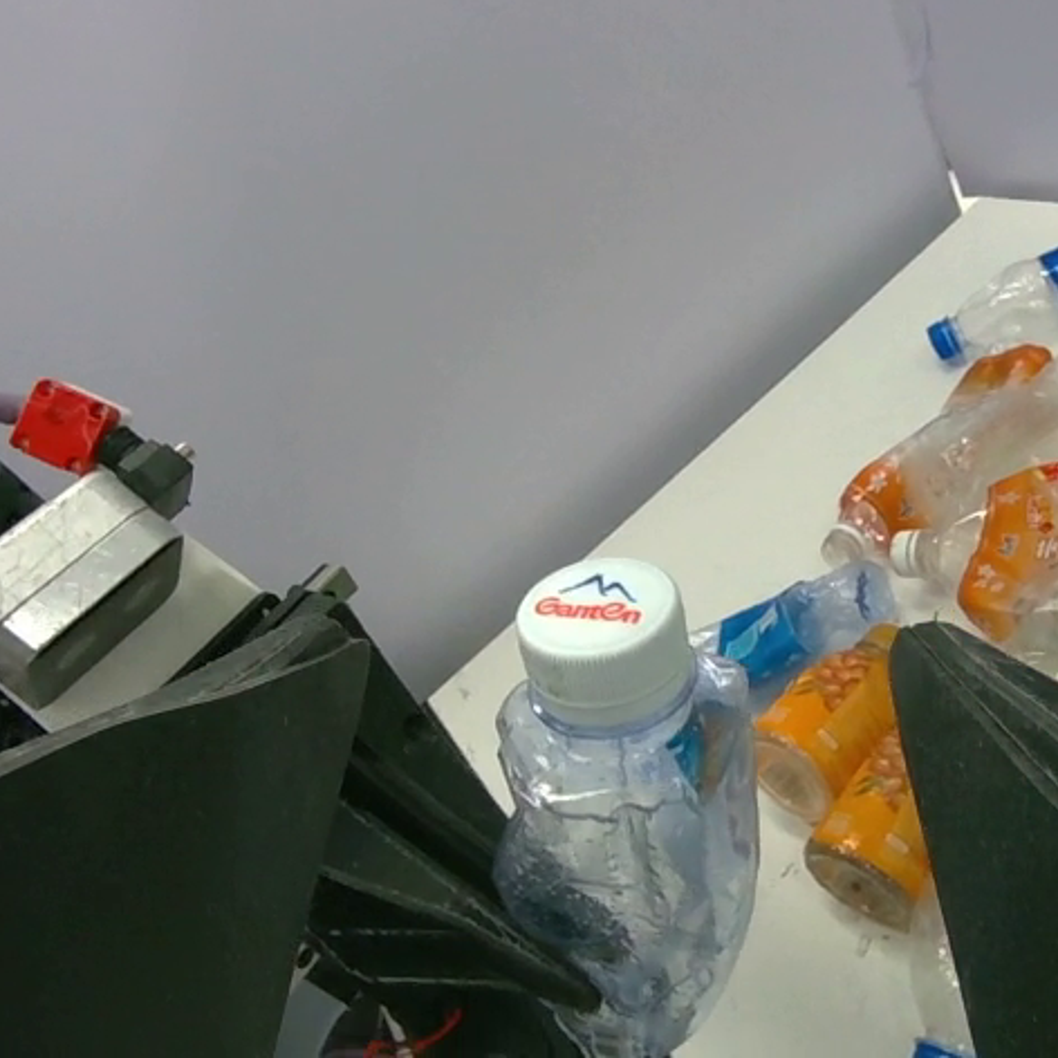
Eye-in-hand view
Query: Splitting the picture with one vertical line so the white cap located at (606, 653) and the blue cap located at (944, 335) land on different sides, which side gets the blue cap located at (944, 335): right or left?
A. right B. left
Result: A
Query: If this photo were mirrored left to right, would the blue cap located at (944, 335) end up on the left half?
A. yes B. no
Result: A
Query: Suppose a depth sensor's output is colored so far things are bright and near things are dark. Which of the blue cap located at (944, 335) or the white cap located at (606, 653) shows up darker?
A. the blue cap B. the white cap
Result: B
